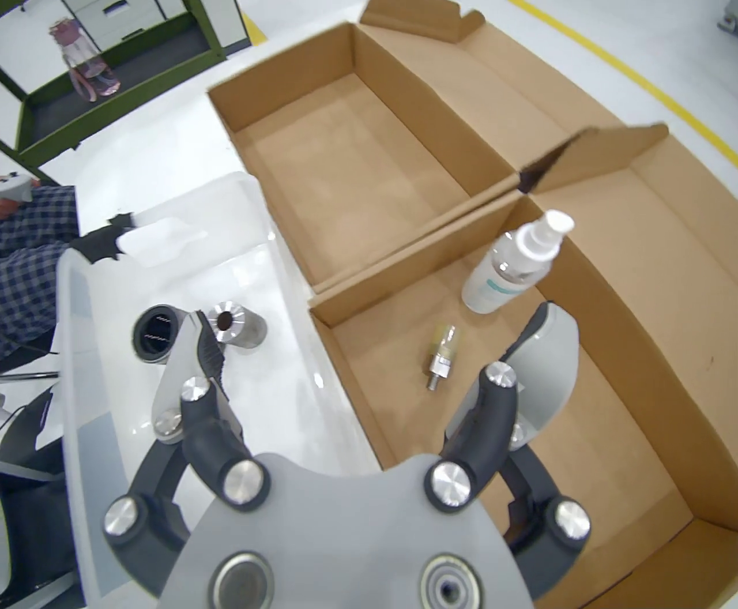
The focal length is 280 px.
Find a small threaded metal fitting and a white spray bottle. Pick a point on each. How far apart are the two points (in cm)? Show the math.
Small threaded metal fitting: pixel (441, 357), depth ~ 24.4 cm
White spray bottle: pixel (509, 271), depth ~ 18.2 cm
Offset across the image ~ 7.7 cm
Depth offset = 24.4 - 18.2 = 6.2 cm
Total distance = sqrt(offset across the image**2 + depth offset**2) = sqrt(7.7**2 + 6.2**2) = 9.9 cm
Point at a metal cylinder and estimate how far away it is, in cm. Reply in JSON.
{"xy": [235, 328], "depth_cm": 24.8}
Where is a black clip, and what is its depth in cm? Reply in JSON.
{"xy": [107, 243], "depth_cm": 25.0}
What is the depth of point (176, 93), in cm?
45.2
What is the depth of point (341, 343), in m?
0.279
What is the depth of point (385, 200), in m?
0.325
